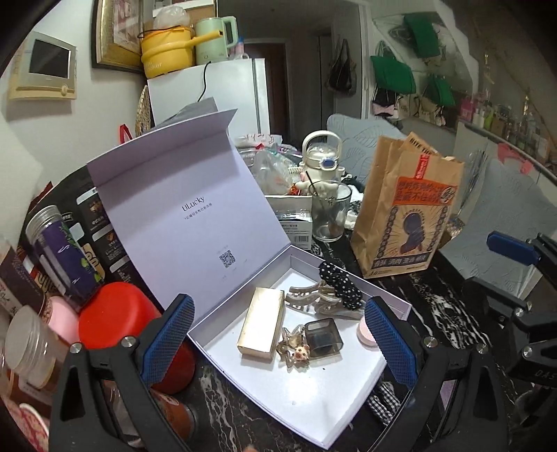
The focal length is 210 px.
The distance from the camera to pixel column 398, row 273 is 0.354 m.
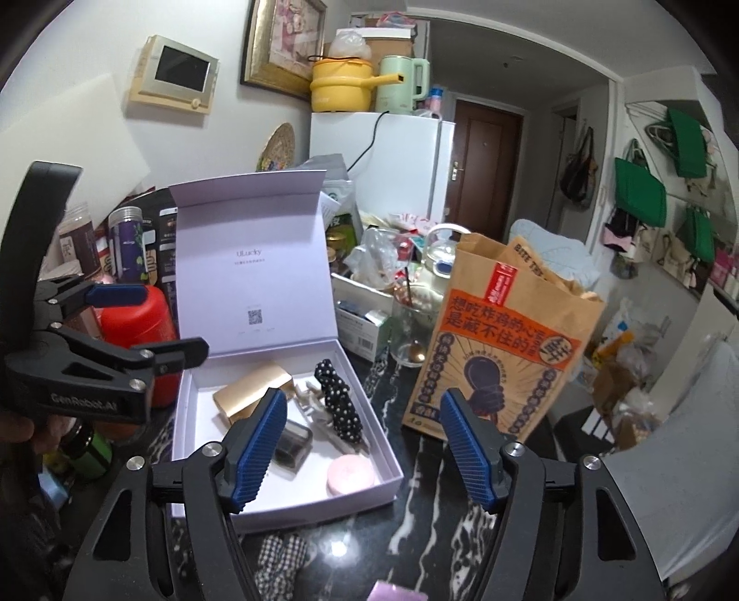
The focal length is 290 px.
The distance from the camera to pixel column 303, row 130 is 0.961 m.
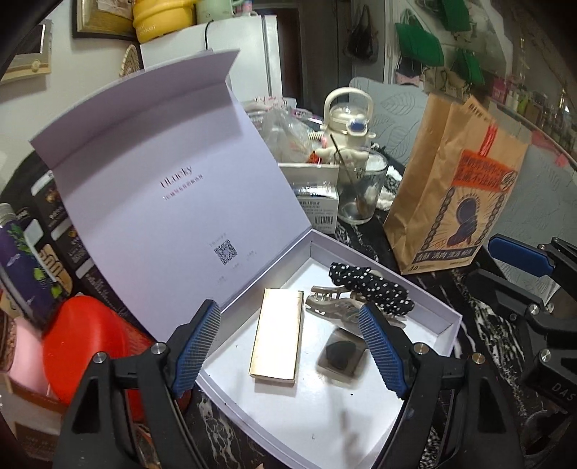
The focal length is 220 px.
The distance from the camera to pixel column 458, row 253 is 0.260 m.
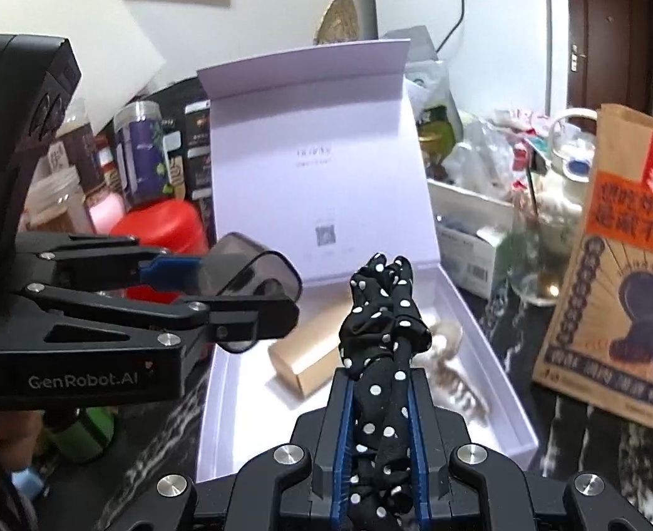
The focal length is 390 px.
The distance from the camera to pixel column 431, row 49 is 0.505 m.
